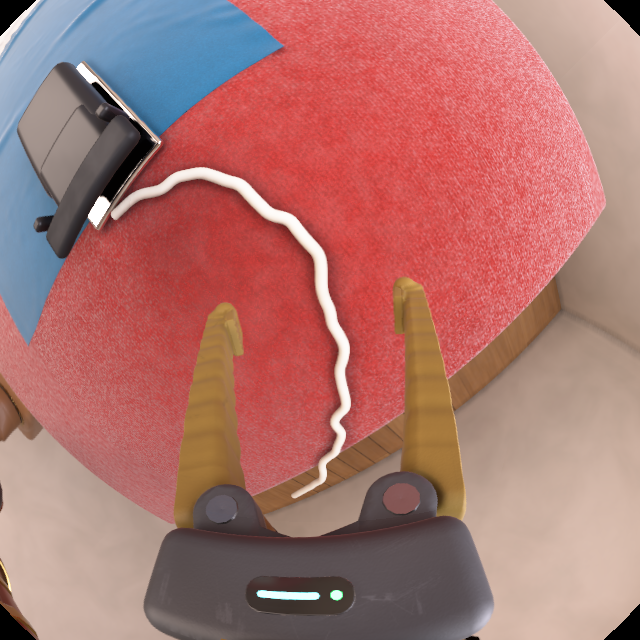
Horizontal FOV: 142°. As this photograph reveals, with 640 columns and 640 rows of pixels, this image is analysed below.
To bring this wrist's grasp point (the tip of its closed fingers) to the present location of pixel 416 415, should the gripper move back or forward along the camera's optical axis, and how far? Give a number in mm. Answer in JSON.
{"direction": "back", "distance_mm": 154}

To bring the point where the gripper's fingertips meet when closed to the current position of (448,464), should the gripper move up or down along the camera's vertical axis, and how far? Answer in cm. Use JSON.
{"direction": "down", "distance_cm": 5.0}

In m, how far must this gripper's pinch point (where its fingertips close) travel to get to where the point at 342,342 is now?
0.138

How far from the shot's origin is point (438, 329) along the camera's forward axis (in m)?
0.384

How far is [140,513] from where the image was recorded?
1152 millimetres

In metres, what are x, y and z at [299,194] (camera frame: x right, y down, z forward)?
(-0.026, -0.159, 0.299)

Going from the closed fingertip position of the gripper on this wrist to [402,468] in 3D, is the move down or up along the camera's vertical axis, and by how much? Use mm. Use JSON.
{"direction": "down", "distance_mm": 53}

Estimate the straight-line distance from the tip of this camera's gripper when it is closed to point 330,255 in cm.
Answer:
12.5

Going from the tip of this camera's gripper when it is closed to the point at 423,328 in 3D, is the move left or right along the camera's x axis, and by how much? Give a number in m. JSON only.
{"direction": "right", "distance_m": 0.063}

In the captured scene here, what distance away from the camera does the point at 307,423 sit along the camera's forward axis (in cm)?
43.5

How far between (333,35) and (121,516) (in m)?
2.371

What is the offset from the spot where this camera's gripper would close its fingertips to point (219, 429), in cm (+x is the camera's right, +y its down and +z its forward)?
(-3.4, 5.2, -14.6)

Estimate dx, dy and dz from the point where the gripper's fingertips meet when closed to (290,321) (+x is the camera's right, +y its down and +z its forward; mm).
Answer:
(-37, 12, 128)

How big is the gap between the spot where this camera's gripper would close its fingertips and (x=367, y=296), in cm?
14.3

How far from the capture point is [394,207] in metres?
0.312

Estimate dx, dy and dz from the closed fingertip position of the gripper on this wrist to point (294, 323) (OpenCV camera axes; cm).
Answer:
(-3.2, 1.4, 13.0)

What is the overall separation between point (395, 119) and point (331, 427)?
50.7 cm

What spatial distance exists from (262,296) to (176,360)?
7.32 inches

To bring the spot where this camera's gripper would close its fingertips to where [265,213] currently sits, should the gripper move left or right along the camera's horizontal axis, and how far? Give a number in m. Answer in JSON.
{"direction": "left", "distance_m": 0.062}

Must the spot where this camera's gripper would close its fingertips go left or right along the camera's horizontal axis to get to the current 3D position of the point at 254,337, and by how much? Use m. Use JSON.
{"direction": "left", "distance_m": 0.091}
